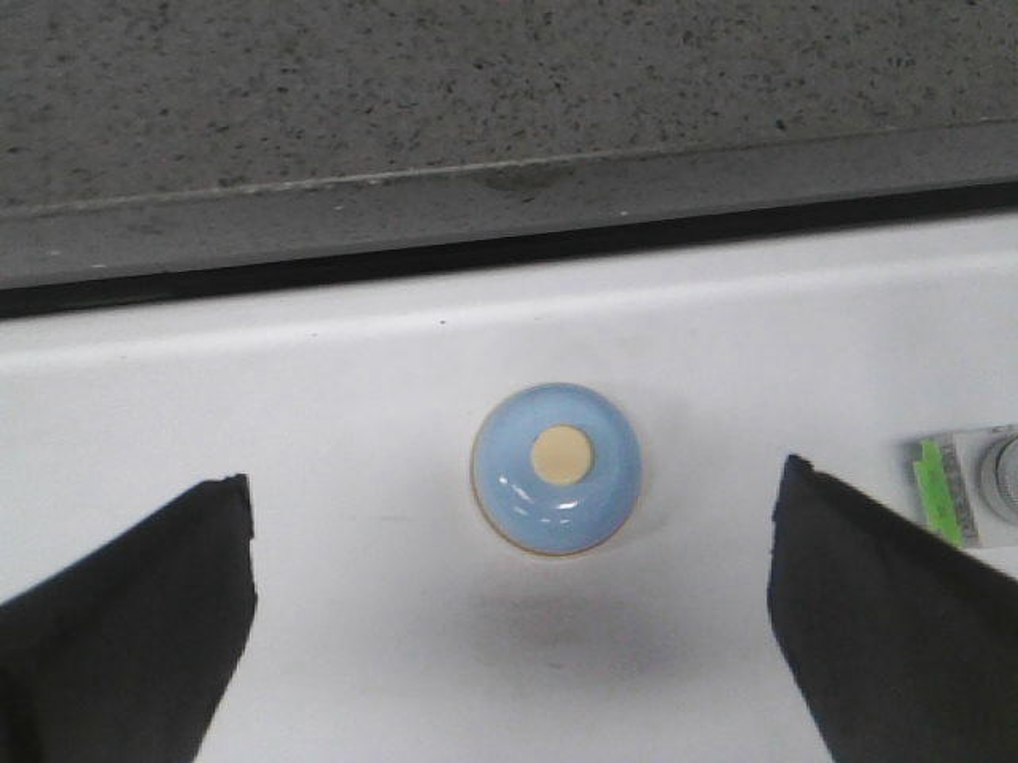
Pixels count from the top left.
**Guess how far the bell is from the lens. Use inches. No need to be exact.**
about 10 inches

**How much is the width of the bell? Use inches. No need to be exact.**
about 2 inches

